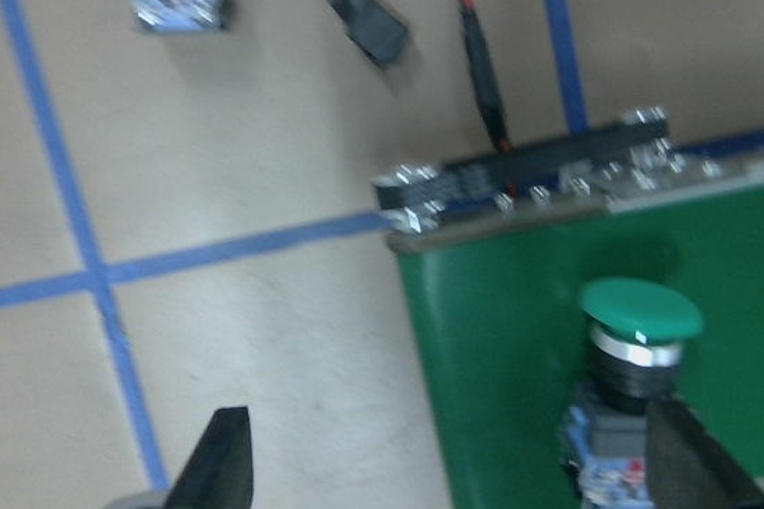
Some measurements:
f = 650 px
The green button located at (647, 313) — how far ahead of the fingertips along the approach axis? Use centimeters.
7
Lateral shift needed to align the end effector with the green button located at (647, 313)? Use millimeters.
right: 76
